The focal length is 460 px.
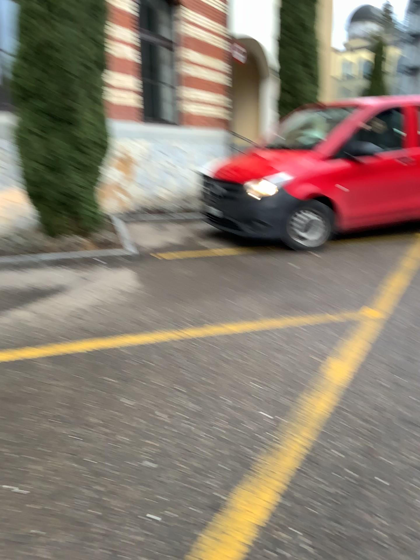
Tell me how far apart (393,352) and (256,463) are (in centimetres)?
169

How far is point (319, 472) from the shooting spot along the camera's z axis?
76.3 inches

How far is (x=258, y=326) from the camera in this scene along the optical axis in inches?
130

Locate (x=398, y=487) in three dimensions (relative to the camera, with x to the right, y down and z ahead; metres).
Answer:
(0.78, 0.88, 1.91)

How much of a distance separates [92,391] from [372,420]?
1.50m

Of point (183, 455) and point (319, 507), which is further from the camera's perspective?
point (183, 455)

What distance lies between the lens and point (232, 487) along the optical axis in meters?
1.86

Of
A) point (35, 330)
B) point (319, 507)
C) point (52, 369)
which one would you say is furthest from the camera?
point (35, 330)

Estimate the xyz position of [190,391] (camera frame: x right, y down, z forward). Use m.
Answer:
(-0.10, 0.66, 2.58)

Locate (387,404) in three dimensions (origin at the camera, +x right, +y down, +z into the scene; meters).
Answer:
(0.98, 0.72, 2.54)

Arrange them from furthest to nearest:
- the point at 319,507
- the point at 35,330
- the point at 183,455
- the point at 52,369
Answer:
the point at 35,330, the point at 52,369, the point at 183,455, the point at 319,507

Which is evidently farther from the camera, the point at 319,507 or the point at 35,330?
the point at 35,330

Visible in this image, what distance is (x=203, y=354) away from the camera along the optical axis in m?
2.98

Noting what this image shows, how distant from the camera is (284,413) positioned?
2.38 metres

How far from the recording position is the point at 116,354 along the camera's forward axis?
2.98 meters

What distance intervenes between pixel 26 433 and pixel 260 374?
1.31 meters

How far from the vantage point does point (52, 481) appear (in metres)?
1.93

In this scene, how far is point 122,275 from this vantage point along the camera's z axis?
186 inches

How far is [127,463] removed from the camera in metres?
2.01

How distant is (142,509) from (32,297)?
259 cm

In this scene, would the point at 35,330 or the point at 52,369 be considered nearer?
the point at 52,369

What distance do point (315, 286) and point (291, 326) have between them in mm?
1135

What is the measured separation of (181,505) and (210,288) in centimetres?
265
